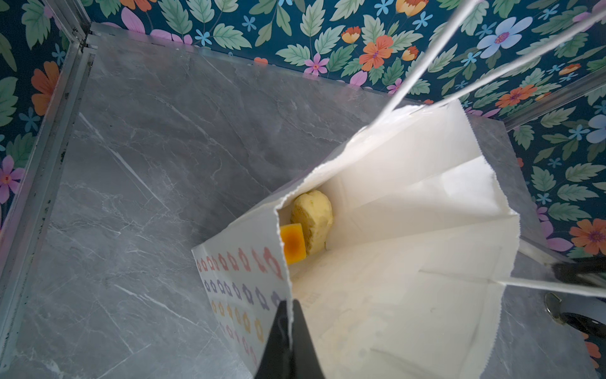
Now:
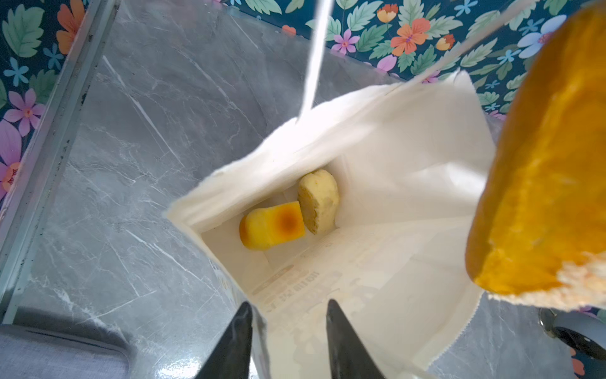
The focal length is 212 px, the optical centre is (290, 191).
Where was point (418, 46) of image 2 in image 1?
[385, 60]
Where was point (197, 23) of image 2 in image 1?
[170, 68]
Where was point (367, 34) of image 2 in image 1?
[336, 55]
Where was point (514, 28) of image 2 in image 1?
[471, 34]
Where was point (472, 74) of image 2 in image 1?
[440, 78]
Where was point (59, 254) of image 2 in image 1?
[45, 321]
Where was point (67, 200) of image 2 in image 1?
[51, 263]
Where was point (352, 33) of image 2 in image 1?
[321, 56]
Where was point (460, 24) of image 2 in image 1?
[420, 36]
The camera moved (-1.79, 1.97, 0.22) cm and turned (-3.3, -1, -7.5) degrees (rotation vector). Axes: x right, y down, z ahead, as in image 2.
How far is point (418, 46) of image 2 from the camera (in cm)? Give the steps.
Match in image 1: (385, 60)
Lens distortion: small, but non-square pixels can throw off triangulation
Depth ~ 48.3 cm
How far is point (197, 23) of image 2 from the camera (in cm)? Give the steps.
Match in image 1: (170, 68)
Lens distortion: small, but non-square pixels can throw off triangulation
Depth ~ 39.3 cm
